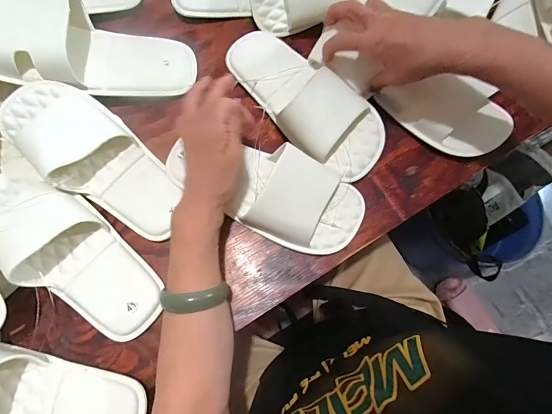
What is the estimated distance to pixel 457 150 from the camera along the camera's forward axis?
40.6 cm

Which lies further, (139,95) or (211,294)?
(139,95)

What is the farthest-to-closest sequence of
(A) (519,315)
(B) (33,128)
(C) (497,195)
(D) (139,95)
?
(A) (519,315) > (C) (497,195) > (D) (139,95) > (B) (33,128)

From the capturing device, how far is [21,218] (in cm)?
33.8

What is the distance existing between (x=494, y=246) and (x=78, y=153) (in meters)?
0.94

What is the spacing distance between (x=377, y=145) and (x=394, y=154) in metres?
0.03

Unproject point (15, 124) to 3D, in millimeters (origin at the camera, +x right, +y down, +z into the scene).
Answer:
(-294, -93, 371)

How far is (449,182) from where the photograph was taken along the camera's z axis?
412 mm

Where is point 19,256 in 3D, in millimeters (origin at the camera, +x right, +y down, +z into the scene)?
(-255, 49, 327)

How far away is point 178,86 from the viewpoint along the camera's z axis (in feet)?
1.43

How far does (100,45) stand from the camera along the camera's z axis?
16.47 inches

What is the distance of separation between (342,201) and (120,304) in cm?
27.2

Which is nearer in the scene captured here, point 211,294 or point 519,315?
point 211,294

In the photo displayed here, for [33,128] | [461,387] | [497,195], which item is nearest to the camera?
[461,387]

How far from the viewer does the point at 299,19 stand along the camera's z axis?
43.2 centimetres

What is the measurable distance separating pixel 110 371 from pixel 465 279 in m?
1.00

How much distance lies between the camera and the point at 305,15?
0.43 meters

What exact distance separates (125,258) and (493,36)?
0.42m

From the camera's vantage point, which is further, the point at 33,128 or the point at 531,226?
the point at 531,226

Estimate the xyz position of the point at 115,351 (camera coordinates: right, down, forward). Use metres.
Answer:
(-0.172, 0.154, 0.352)

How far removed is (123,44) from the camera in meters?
0.42

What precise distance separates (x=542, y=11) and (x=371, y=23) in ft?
0.82

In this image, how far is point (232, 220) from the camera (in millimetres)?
392
